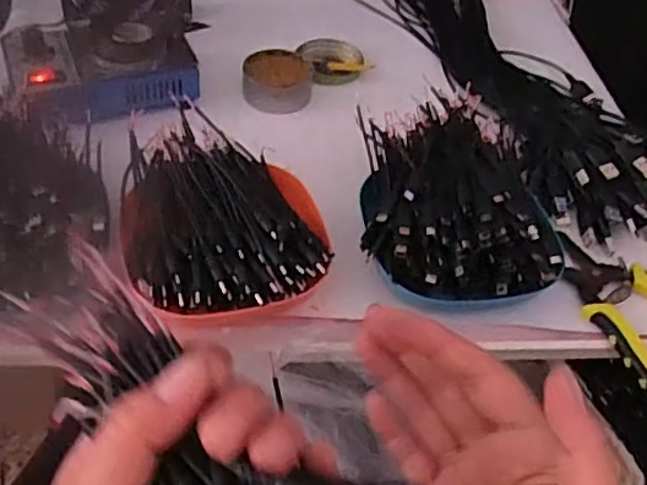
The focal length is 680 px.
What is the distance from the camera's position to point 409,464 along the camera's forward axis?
327 millimetres

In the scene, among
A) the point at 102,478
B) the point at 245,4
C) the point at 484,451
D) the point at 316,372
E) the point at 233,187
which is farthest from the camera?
the point at 245,4

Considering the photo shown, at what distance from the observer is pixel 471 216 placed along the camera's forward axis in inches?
17.30

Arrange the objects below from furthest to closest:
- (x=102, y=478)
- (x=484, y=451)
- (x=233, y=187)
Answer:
(x=233, y=187)
(x=484, y=451)
(x=102, y=478)

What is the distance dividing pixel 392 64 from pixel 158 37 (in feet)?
0.743

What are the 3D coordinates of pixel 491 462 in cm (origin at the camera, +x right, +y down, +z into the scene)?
(7.4, 9.7, 30.3)

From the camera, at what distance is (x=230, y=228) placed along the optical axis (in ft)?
1.495

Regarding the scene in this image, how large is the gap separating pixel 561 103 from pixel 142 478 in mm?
507

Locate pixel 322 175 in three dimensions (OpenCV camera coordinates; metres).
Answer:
(-0.001, -0.056, 0.574)

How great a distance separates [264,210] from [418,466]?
21.0cm

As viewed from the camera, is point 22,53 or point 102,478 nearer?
point 102,478

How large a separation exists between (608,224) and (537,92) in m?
0.149

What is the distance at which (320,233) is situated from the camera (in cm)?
48.3

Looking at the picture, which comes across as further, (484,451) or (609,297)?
(609,297)

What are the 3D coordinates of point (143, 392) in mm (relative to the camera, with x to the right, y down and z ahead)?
(-58, 48, 220)

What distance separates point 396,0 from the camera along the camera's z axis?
0.762 metres

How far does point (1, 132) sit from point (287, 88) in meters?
0.249

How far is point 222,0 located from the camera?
715mm

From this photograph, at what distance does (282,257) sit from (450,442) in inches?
6.69

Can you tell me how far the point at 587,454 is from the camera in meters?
0.257

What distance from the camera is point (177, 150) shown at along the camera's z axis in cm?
49.8

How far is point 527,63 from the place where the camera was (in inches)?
26.85

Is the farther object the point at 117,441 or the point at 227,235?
the point at 227,235
